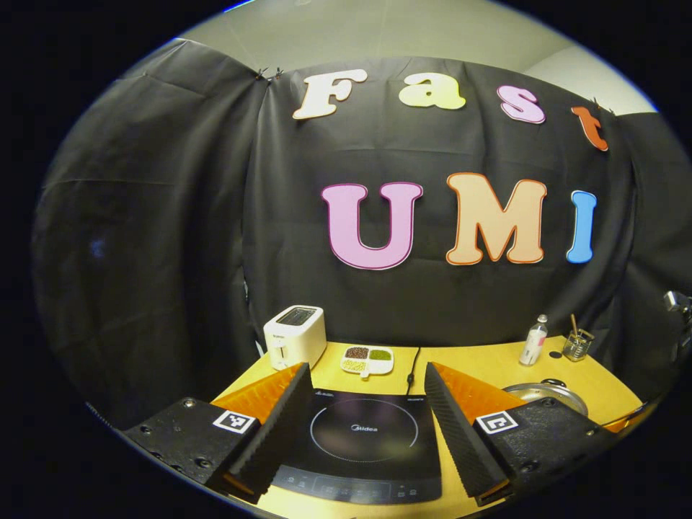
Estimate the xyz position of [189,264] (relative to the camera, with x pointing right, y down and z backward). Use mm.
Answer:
(-491, 14, -602)

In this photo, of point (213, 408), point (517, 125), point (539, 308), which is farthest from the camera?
point (539, 308)

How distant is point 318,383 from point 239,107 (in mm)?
1127

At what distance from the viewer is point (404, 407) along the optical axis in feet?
1.21

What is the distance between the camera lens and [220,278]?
0.73 metres

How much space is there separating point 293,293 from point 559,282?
0.95 meters

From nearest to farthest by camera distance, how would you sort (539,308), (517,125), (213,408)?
(213,408) → (517,125) → (539,308)

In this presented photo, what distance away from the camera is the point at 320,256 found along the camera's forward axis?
2.441 ft

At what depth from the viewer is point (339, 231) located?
713 mm

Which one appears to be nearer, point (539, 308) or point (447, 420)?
point (447, 420)

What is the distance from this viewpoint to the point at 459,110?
1.713ft

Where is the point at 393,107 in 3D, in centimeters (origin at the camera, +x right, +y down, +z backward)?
(14.1, -56.8, -59.0)

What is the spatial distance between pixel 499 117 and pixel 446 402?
0.85m

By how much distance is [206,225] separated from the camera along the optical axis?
2.162 feet

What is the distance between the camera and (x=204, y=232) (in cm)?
65.3

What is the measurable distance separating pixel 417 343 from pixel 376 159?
0.68 metres

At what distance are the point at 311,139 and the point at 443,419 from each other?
2.808 feet

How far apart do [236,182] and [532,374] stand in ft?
4.04

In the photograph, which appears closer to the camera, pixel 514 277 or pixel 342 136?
pixel 514 277

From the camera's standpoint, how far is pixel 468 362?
566mm

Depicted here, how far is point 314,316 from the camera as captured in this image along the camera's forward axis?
0.65m

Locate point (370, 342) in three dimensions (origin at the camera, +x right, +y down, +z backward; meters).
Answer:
(0.080, 0.319, -0.735)

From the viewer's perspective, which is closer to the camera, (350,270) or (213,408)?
(213,408)
